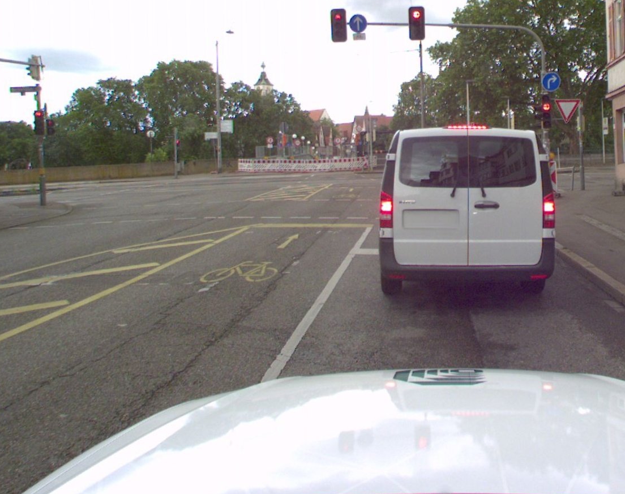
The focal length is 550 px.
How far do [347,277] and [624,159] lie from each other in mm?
14160

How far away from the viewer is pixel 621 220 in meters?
10.8

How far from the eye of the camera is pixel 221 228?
12.4m

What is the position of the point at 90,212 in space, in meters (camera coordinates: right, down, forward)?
(-6.53, -1.19, 18.81)

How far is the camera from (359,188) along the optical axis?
22553mm

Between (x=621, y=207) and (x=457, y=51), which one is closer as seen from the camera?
(x=621, y=207)

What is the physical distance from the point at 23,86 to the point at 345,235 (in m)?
14.4

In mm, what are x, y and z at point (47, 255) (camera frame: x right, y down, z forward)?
(-4153, 43, 10297)

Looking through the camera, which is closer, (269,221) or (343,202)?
(269,221)

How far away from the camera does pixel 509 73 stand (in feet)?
124

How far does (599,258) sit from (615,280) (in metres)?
1.24

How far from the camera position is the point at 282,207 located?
16.4 meters

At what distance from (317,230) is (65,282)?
5013mm

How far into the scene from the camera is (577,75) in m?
38.7

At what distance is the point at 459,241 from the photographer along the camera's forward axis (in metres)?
5.39

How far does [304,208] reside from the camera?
1585 cm

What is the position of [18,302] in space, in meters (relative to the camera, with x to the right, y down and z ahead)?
(-3.04, 0.51, 6.93)

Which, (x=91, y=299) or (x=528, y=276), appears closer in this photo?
(x=528, y=276)

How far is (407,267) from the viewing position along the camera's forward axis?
18.0 ft

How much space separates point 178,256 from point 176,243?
4.23ft

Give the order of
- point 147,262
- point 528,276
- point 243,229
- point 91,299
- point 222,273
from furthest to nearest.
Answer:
1. point 243,229
2. point 147,262
3. point 222,273
4. point 91,299
5. point 528,276

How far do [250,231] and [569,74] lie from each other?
36079 mm

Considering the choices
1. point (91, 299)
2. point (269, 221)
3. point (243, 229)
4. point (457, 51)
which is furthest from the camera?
point (457, 51)
